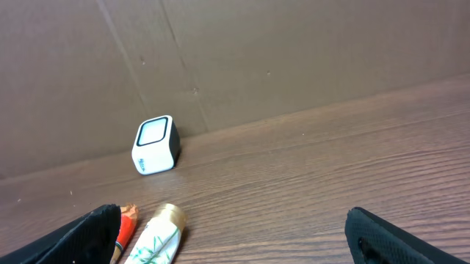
For the fingertips to be even with the tube near 154,250, the arm must advance 12.6 cm.
To reach the tube near 154,250, the hand has to go left.
